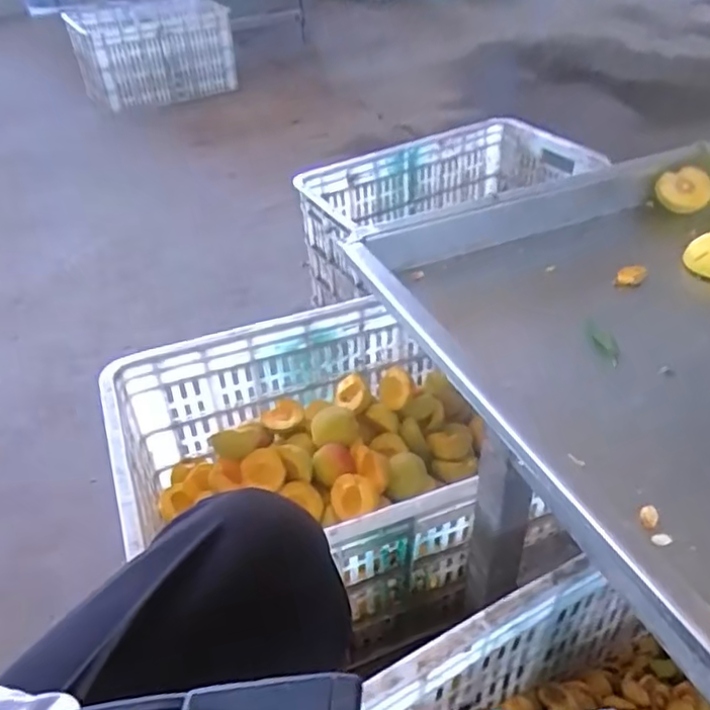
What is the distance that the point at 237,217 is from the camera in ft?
4.85

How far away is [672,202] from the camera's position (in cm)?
76.3

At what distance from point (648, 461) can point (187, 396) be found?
56.7 cm

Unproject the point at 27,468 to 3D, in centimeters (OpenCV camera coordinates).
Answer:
(-49.9, 17.4, 97.8)

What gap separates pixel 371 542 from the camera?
61.3 cm

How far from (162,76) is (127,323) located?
1111 millimetres

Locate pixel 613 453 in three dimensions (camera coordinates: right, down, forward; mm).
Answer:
(200, 77, 491)

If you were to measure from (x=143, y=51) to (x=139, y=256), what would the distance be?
0.84 meters

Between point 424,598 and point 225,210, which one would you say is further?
point 225,210

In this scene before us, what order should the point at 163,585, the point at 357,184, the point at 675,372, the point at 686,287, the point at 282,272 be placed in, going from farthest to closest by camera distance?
the point at 282,272 > the point at 357,184 > the point at 686,287 > the point at 675,372 > the point at 163,585

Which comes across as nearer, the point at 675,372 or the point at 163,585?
the point at 163,585

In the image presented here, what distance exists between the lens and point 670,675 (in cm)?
67.1

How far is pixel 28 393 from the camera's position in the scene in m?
1.09

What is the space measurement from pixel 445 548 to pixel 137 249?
102.8 centimetres

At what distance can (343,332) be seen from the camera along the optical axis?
870 millimetres

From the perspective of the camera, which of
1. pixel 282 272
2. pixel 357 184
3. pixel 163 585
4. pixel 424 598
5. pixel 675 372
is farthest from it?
pixel 282 272

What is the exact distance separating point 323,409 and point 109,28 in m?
1.63

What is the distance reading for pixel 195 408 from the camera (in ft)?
2.80

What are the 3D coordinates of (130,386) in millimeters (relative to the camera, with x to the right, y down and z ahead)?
(-272, 39, 781)

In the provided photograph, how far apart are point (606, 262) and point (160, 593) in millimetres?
559

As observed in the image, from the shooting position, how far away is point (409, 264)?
0.68 meters

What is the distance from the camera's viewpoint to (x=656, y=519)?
0.43 meters

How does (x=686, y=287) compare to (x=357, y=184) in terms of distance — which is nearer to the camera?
(x=686, y=287)
